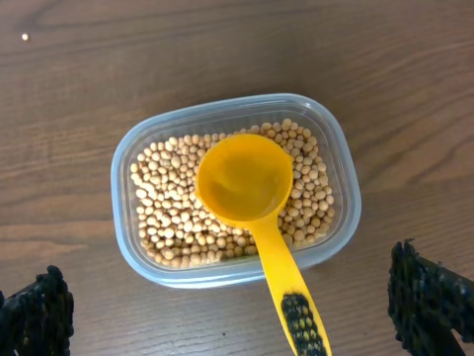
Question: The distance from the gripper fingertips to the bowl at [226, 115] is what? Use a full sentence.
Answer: The gap between the jaw tips and the bowl at [226, 115] is about 15.4 centimetres.

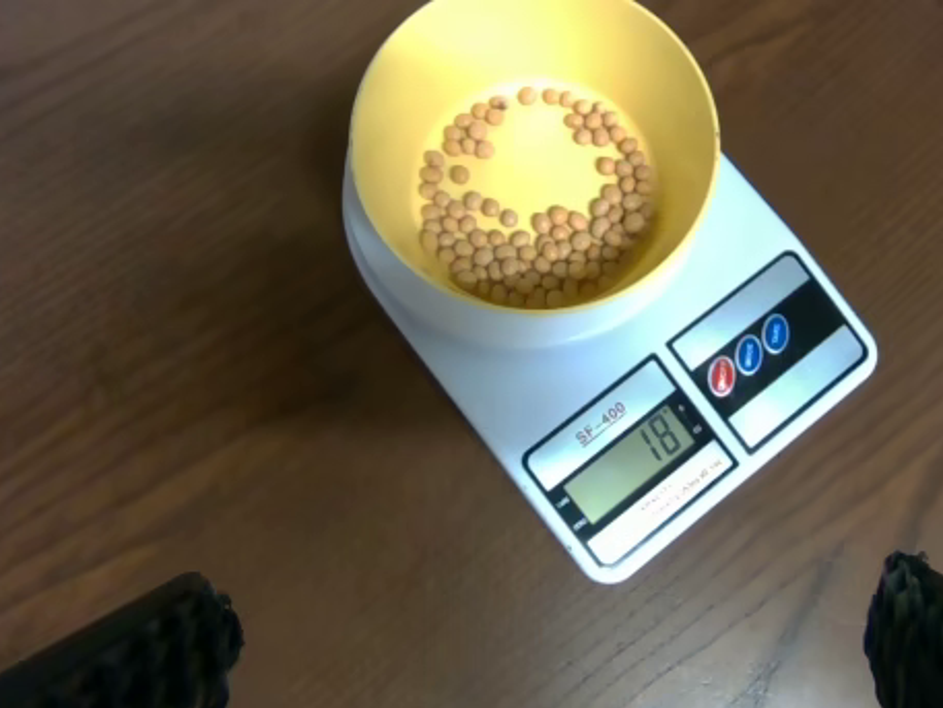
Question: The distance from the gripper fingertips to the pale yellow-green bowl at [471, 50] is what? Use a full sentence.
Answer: The gap between the jaw tips and the pale yellow-green bowl at [471, 50] is about 21.3 centimetres.

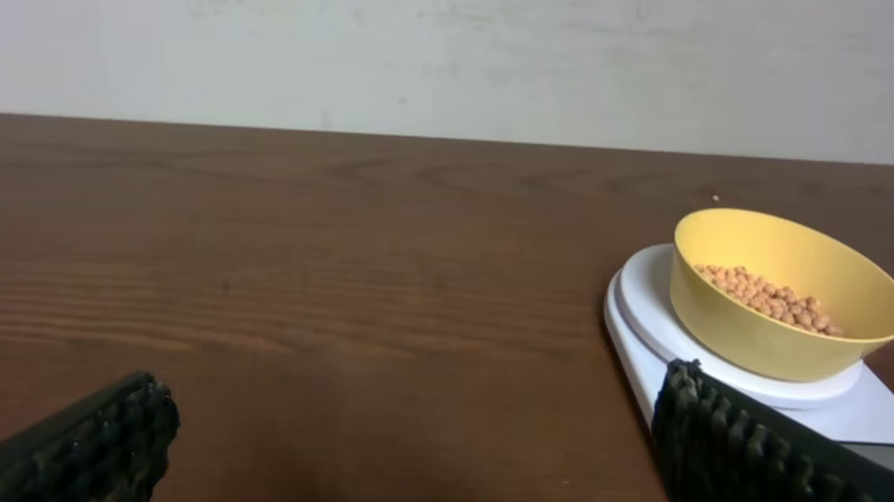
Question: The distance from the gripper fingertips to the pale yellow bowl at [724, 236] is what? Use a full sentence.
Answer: The gap between the jaw tips and the pale yellow bowl at [724, 236] is about 32.2 centimetres.

